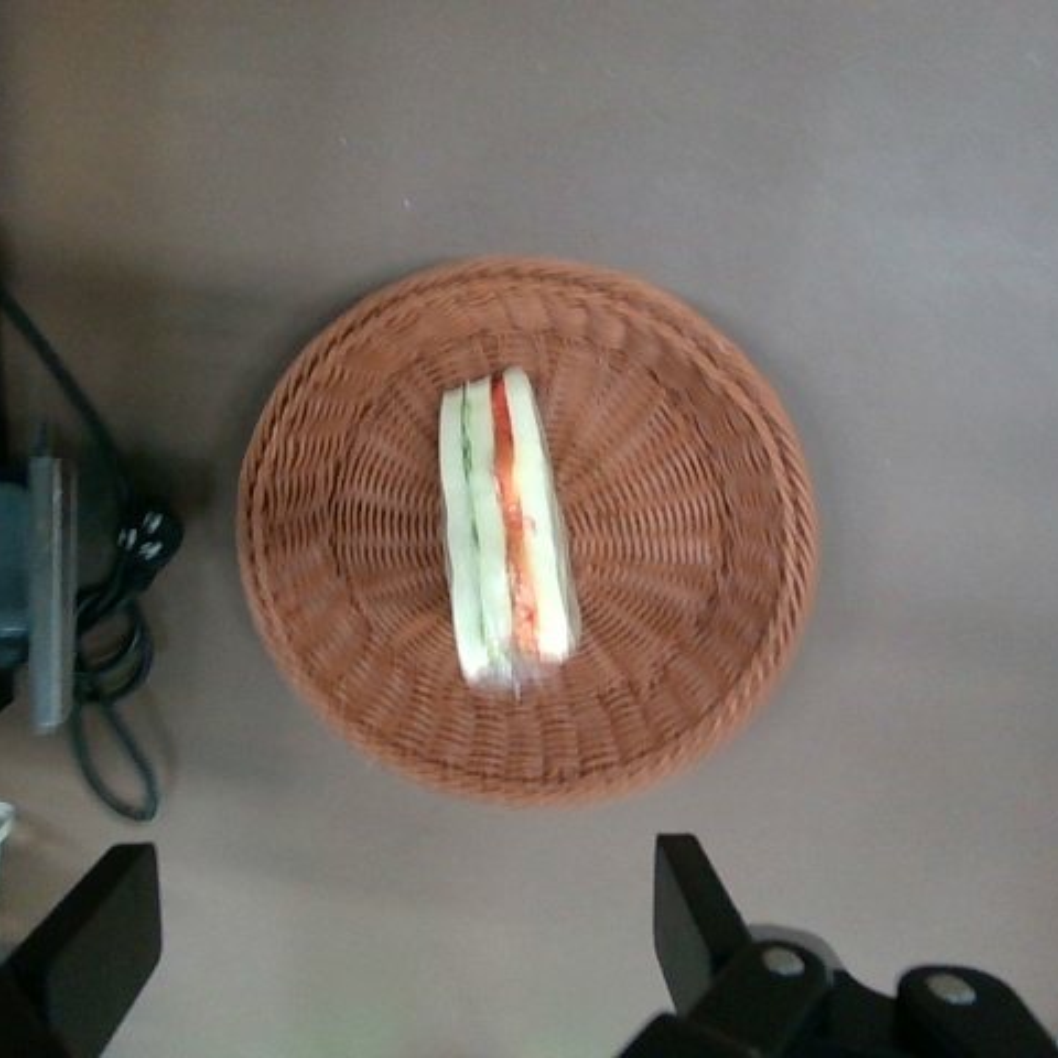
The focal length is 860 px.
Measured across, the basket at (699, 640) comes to 29 cm.
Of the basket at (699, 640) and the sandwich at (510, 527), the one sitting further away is the basket.
